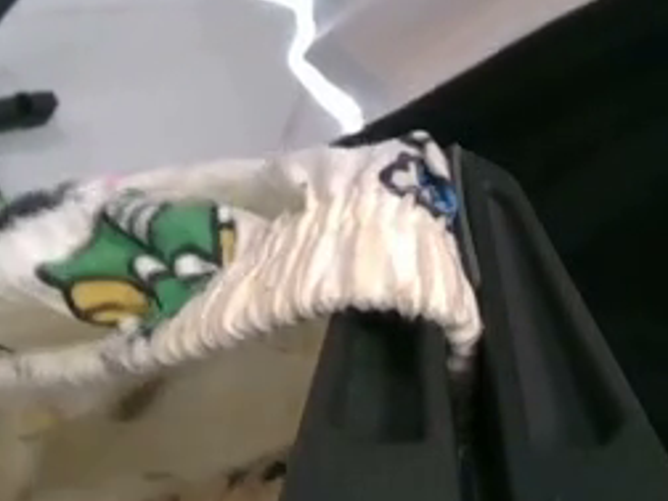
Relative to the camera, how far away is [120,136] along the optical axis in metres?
1.168

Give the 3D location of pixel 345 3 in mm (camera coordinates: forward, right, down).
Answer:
(1440, 18, -423)

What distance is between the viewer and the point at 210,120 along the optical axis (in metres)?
1.248

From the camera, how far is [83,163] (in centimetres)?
112.9

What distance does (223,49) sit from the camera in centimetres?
131.3

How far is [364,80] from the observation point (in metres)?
1.471

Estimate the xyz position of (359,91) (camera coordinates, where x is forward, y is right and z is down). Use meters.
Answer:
(1.471, 0.041, -0.278)

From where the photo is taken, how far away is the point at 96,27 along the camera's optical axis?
1193 millimetres

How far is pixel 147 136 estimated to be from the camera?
1193 millimetres

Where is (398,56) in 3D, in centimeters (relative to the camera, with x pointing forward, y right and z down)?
(140.7, 10.6, -32.4)

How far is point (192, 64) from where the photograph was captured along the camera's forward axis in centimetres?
126.3

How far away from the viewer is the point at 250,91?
1314 millimetres
